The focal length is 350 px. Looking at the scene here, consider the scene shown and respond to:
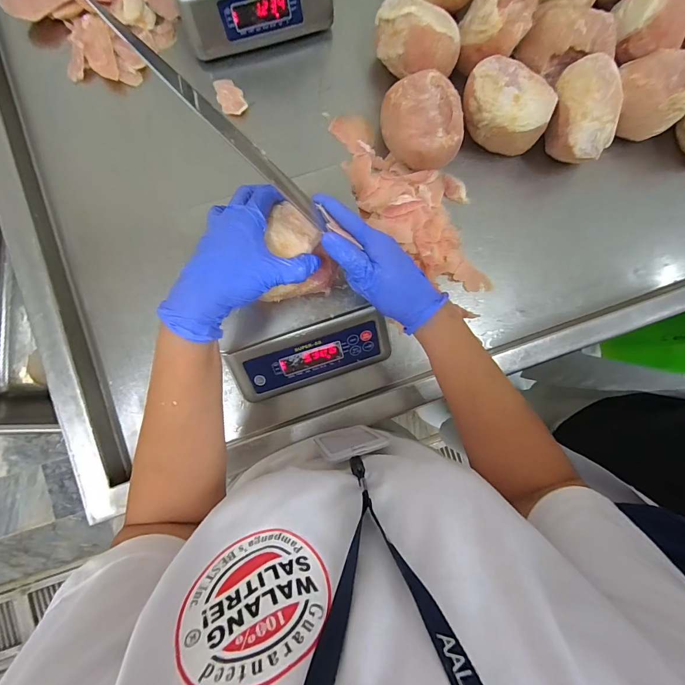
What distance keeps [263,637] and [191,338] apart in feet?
0.652

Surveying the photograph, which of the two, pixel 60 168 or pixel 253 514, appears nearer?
pixel 253 514

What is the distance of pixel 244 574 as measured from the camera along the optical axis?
211 mm

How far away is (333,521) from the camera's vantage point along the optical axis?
24.6 centimetres

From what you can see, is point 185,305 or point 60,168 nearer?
point 185,305

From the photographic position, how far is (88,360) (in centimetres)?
50.9

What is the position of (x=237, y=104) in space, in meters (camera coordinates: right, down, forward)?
(-0.168, -0.384, 0.560)

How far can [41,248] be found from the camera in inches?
19.35

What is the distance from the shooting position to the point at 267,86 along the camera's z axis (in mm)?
576

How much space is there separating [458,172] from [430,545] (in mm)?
579

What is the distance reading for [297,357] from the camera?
48.2 centimetres

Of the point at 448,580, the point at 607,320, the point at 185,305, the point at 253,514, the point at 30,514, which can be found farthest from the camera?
the point at 30,514

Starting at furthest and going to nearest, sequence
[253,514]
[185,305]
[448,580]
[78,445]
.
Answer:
1. [78,445]
2. [185,305]
3. [253,514]
4. [448,580]

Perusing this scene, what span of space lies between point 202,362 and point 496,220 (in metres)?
0.522

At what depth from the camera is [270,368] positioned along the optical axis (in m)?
0.481

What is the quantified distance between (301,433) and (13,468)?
1395 millimetres

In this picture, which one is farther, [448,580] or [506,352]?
[506,352]

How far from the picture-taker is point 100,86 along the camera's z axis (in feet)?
1.813

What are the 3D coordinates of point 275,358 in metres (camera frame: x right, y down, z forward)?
(-0.089, 0.020, 0.473)

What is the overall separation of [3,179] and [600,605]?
0.762 m

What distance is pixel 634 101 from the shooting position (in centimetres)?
54.3

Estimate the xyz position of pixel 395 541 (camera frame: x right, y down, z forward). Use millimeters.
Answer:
(34, 126, 226)

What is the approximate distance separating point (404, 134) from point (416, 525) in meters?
0.508
